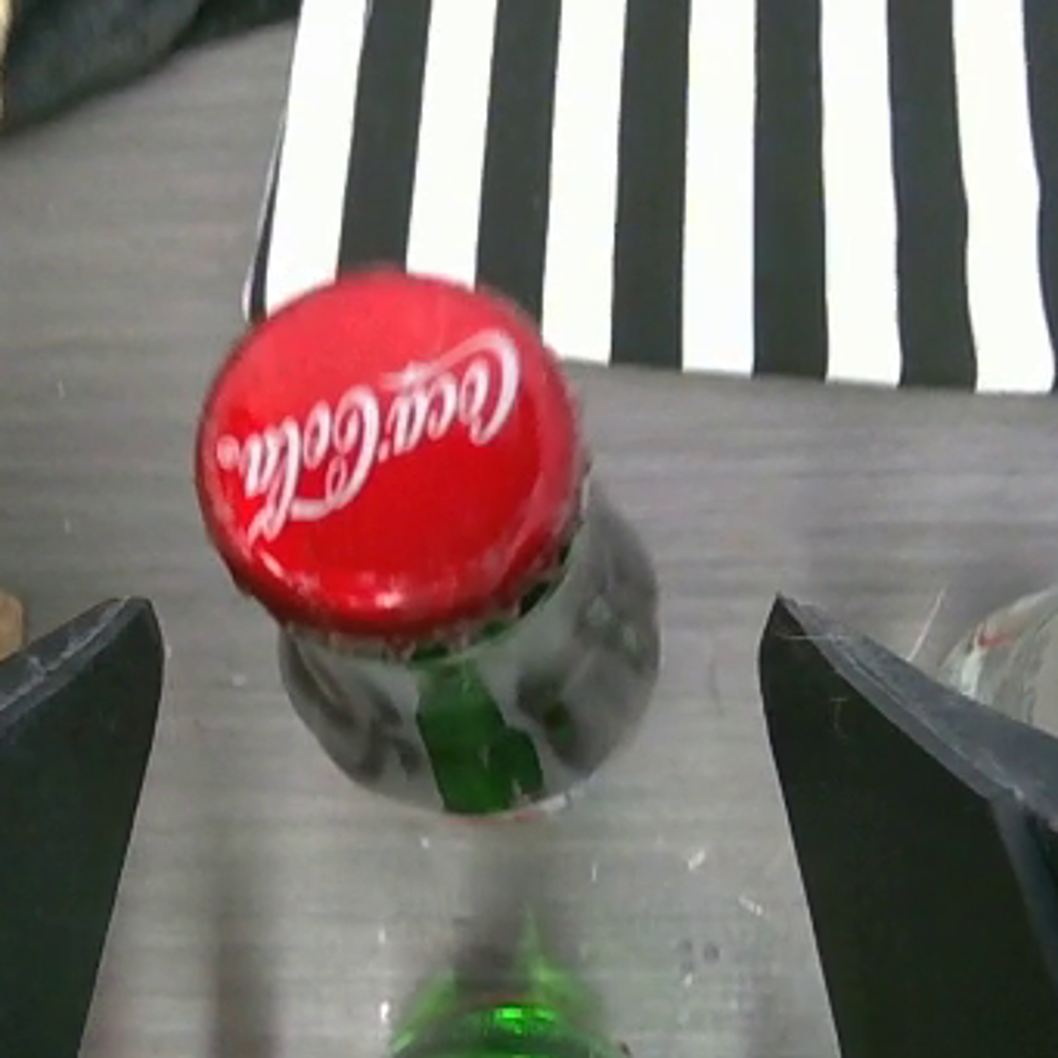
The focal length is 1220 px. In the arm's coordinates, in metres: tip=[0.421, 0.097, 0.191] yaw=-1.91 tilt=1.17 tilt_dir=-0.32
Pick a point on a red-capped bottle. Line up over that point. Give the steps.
Red-capped bottle: at (392, 457)
Where the gripper would land: (455, 631)
Error right in the picture ≈ 0.002 m
Error up in the picture ≈ -0.002 m
Picture right, in the arm's axes = (cos(yaw), sin(yaw)) = (cos(-1.91), sin(-1.91)) = (-0.333, -0.943)
Picture up, in the arm's axes = (-sin(yaw), cos(yaw)) = (0.943, -0.333)
Move = error right × picture right + error up × picture up = 0.002 × (-0.333, -0.943) + (-0.002) × (0.943, -0.333) = (-0.003, -0.001) m
Target = tip + move = (0.421, 0.097) + (-0.003, -0.001) = (0.418, 0.096) m
Distance to move = √((-0.003)² + (-0.001)²) = 0.003 m
Lined up before the move (within 0.02 m)? 0.003 < 0.02, so yes
